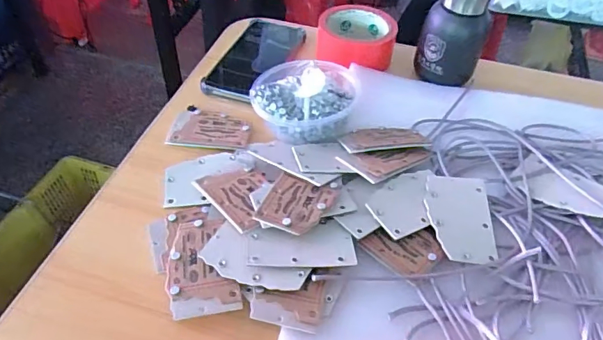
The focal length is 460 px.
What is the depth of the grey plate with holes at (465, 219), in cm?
40.0
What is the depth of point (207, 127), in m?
0.49
